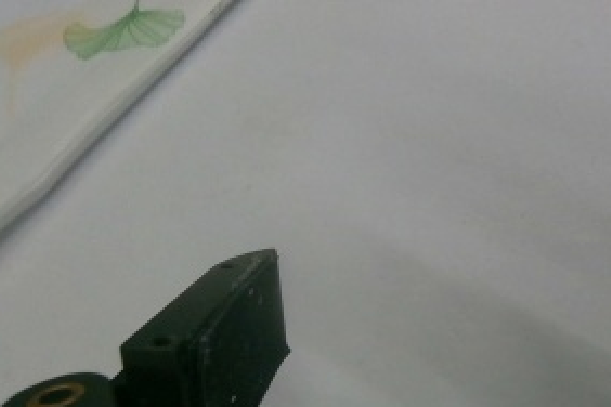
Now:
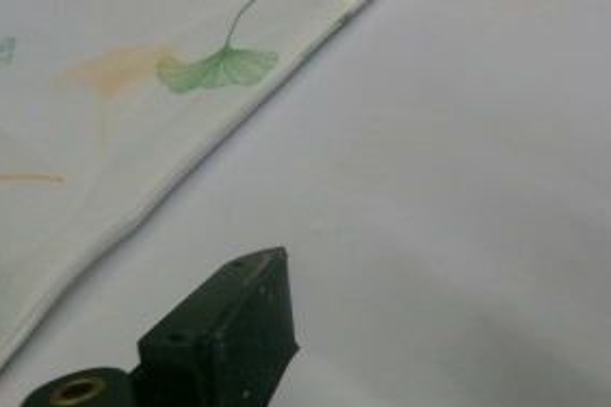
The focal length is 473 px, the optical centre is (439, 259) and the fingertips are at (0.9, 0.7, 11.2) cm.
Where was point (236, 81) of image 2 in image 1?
[141, 43]
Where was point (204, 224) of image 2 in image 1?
[112, 189]
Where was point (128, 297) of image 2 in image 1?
[38, 268]
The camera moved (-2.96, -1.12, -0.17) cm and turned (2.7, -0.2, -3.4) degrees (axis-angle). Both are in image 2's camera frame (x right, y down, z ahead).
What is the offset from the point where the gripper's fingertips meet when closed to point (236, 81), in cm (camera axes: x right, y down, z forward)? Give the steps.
In image 1: (141, 43)
Lens distortion: small
Without the rotation = (141, 43) rotated by (-2.7, 0.2, 3.4) degrees = (162, 53)
Parallax in x = 162 - 236 = -74 px
Pixels from centre = 162 - 439 = -277 px
Depth = (focal length * move right - pixels from centre * move ahead) / parallax = (473 * (-2.96) - (-277) * (-0.17)) / (-74) = (-1400.08 - 47.09) / (-74) = -1447.17 / (-74) = 19.6 cm
Right of the camera = (x - centre x) * depth / focal length = (236 - 439) * 19.6 / 473 = -8.4 cm
Down from the camera = (y - centre y) * depth / focal length = (81 - 259) * 19.6 / 473 = -7.4 cm
From the fingertips = (right, down, depth) - fingertips = (-8.4, -7.4, 19.6) - (0.9, 0.7, 11.2) = (-9.3, -8.1, 8.4) cm
If I closed now, would that point be between the fingertips? no
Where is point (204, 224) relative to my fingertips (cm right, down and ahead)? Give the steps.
In image 1: (112, 189)
Lens distortion: small
Without the rotation = (112, 189) rotated by (-2.7, 0.2, 3.4) degrees = (121, 193)
Parallax in x = 121 - 204 = -83 px
Pixels from centre = 121 - 439 = -318 px
Depth = (focal length * move right - pixels from centre * move ahead) / parallax = (473 * (-2.96) - (-318) * (-0.17)) / (-83) = (-1400.08 - 54.06) / (-83) = -1454.14 / (-83) = 17.5 cm
Right of the camera = (x - centre x) * depth / focal length = (204 - 439) * 17.5 / 473 = -8.7 cm
Down from the camera = (y - centre y) * depth / focal length = (224 - 259) * 17.5 / 473 = -1.3 cm
From the fingertips = (right, down, depth) - fingertips = (-8.7, -1.3, 17.5) - (0.9, 0.7, 11.2) = (-9.6, -2.0, 6.3) cm
If I closed now, would that point be between the fingertips? no
